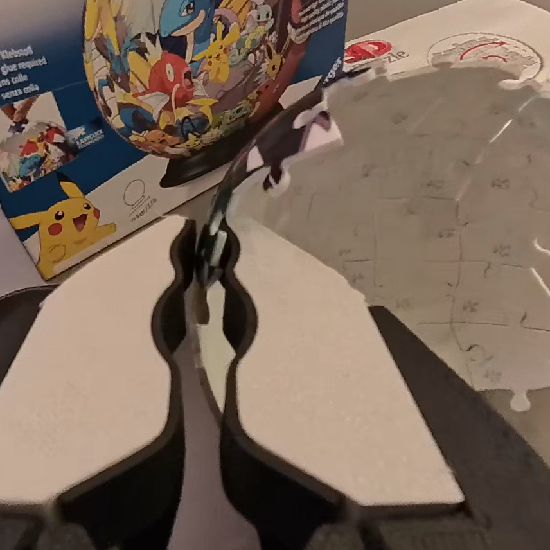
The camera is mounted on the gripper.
**Question:** Tell me the distance between the camera and the spot at pixel (x=68, y=34). Round it.
**Answer:** 17 cm

**Question:** Tell me the distance between the camera and the spot at pixel (x=237, y=538). Round it.
**Answer:** 17 cm

**Question:** Tell me the distance between the camera and the spot at pixel (x=187, y=3). Round it.
**Answer:** 20 cm

